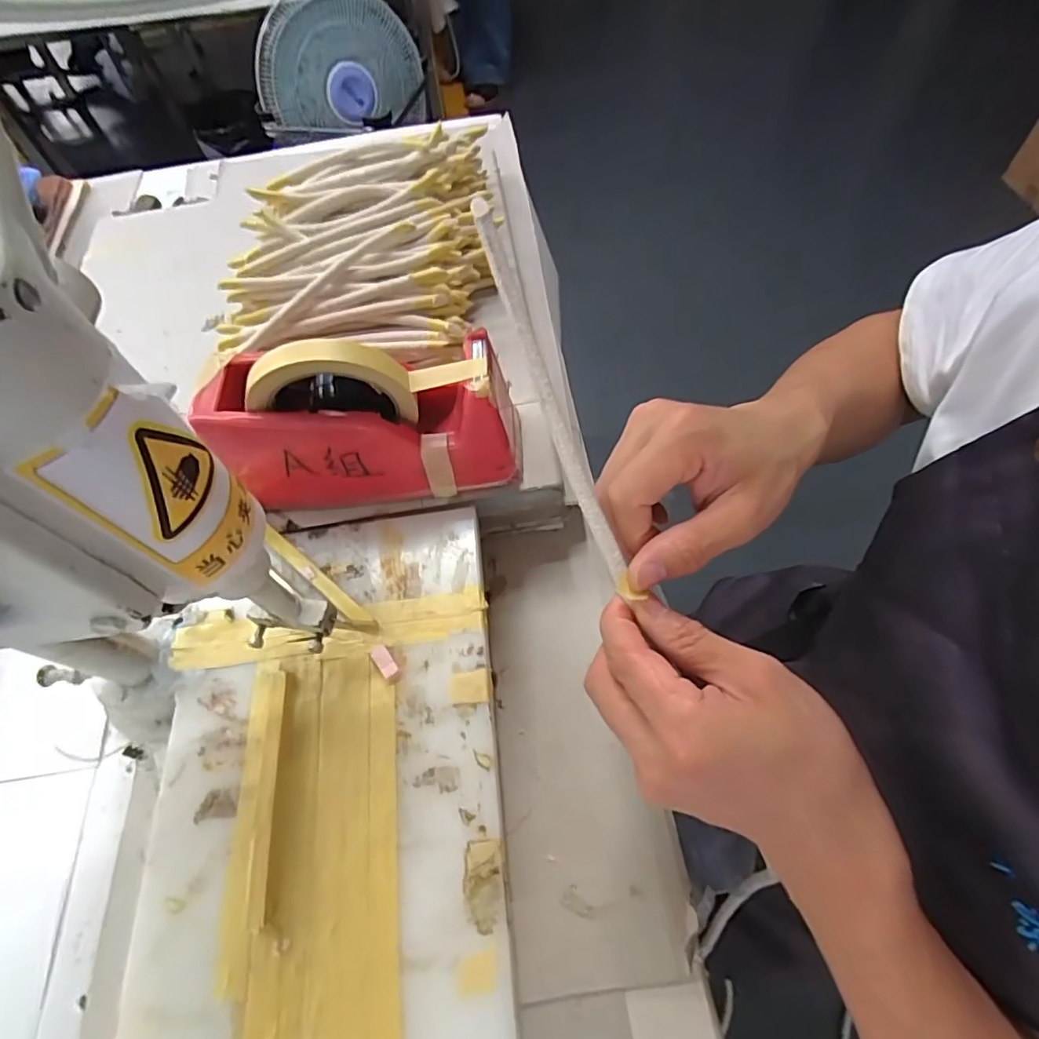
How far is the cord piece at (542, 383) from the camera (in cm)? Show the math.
Edge pixels: (476, 195), (626, 599)
True span ≈ 20.5 cm
Span in pixels = √((626 − 476)² + (599 − 195)²) = 431 px
Focal length ≈ 570 px
Distance from the camera = focal length × true span / span in pixels = 570 × 20.5 / 431 = 27.1 cm
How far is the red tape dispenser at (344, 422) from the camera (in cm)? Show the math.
Edge pixels: (203, 440), (514, 405)
True span ≈ 20.6 cm
Span in pixels = √((514 − 203)² + (440 − 405)²) = 313 px
Distance from the camera = focal length × true span / span in pixels = 570 × 20.6 / 313 = 37.5 cm
